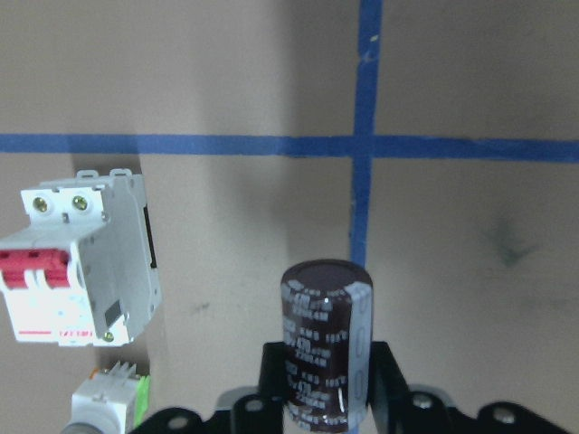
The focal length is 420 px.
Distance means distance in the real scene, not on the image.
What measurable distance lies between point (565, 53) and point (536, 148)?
4.3 centimetres

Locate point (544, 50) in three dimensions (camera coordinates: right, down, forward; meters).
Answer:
(0.112, -0.074, 0.186)

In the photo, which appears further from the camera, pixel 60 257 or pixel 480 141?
pixel 480 141

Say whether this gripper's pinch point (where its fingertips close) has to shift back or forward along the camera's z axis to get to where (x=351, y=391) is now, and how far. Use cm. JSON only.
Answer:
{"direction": "back", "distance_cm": 2.0}

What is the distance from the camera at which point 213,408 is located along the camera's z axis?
0.253 metres

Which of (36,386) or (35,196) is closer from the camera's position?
(35,196)

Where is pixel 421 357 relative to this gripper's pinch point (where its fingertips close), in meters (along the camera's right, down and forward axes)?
(0.059, 0.021, 0.073)

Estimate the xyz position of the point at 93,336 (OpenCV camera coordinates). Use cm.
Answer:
(-8.3, 5.0, 17.5)

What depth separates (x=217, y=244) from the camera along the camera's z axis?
223 mm

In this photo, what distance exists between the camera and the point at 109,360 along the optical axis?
24.9 centimetres

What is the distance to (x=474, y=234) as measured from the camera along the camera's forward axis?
0.212 meters

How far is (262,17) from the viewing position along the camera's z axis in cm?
19.0

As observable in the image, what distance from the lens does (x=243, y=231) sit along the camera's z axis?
0.722 ft

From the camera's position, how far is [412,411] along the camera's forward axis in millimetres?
109

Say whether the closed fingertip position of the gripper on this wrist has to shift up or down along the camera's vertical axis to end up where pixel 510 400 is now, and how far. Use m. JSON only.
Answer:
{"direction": "down", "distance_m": 0.047}

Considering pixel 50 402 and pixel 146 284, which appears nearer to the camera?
pixel 146 284

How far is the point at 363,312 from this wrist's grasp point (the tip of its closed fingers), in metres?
0.037

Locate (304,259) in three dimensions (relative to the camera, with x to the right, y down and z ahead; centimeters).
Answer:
(0.6, 2.3, 22.2)

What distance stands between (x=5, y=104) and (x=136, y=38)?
0.077 meters

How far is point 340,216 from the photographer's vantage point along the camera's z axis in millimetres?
214

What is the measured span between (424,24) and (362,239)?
0.342 ft

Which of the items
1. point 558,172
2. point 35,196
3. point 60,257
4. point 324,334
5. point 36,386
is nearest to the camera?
point 324,334

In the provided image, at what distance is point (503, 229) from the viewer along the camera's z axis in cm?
21.0

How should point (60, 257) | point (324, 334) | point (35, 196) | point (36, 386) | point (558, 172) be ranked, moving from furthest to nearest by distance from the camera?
point (36, 386), point (558, 172), point (35, 196), point (60, 257), point (324, 334)

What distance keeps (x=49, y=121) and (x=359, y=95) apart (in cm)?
15.6

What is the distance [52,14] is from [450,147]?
19.9cm
